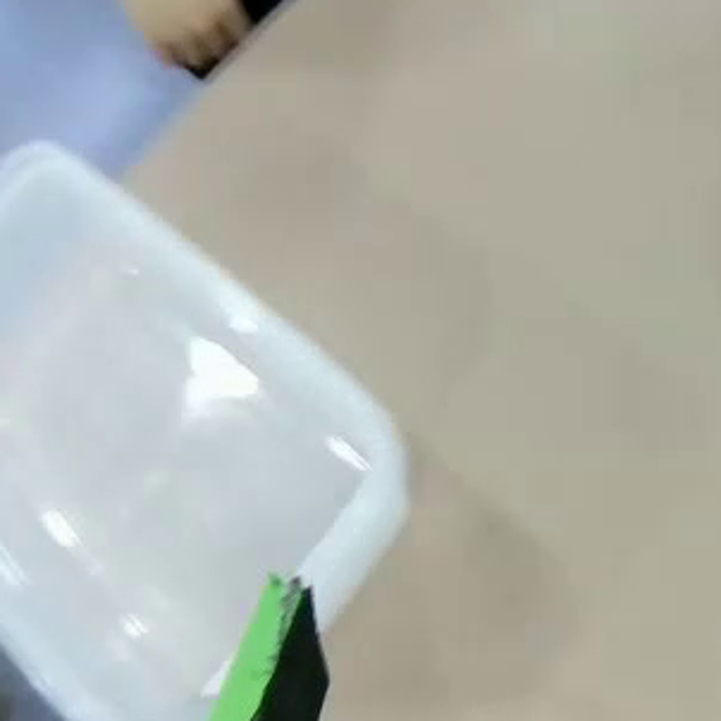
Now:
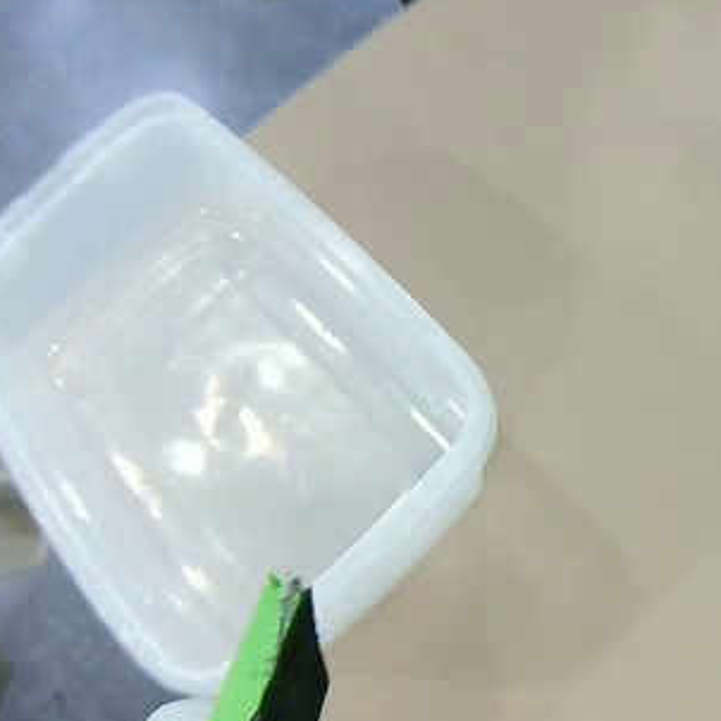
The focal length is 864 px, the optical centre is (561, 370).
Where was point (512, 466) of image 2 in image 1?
[433, 483]
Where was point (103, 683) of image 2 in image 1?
hidden
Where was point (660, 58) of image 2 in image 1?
[549, 26]
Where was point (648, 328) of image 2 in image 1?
[559, 320]
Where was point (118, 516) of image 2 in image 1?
[55, 579]
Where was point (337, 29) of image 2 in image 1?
hidden
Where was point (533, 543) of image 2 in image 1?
[463, 560]
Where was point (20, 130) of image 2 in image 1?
out of view
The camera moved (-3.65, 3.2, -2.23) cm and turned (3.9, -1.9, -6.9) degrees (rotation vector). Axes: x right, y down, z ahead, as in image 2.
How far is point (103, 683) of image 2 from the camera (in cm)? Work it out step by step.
Same point in image 1: hidden, so can't triangulate
Depth by eye ≈ 134.1 cm
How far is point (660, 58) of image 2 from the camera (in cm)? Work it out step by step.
Same point in image 1: (549, 26)
Lens distortion: too large to triangulate
Depth by eye ≈ 61.7 cm
